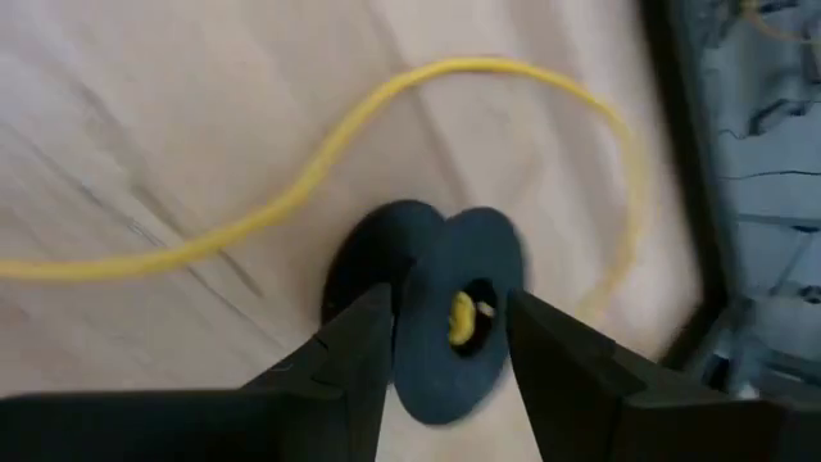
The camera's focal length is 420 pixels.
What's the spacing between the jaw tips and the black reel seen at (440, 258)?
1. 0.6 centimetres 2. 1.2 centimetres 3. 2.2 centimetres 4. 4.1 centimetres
3
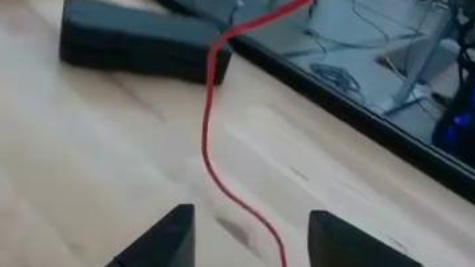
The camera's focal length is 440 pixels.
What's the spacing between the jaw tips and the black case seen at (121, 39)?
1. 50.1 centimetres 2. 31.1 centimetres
2
